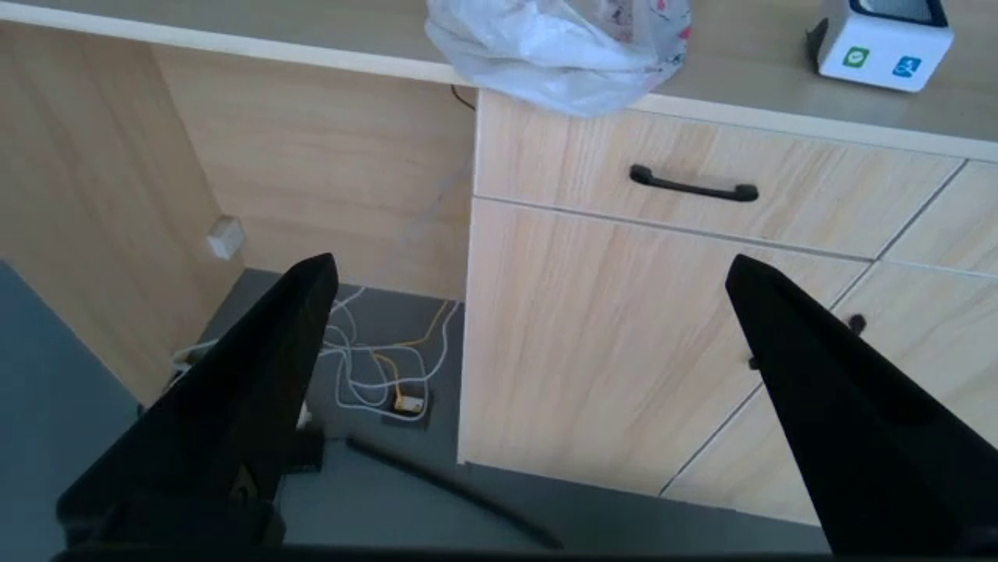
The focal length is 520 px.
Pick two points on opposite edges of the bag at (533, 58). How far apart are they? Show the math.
Actual span: about 20.6 cm
Edge pixels: (448, 58), (683, 58)
Span in pixels = 683 - 448 = 235 px
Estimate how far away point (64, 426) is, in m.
1.142
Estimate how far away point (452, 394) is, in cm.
125.6
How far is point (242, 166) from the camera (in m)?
1.169
